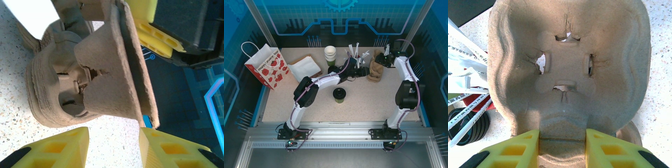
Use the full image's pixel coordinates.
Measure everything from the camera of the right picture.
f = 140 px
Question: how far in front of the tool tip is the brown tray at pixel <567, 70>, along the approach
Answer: ~56 millimetres

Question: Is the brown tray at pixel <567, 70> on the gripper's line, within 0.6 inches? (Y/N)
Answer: N

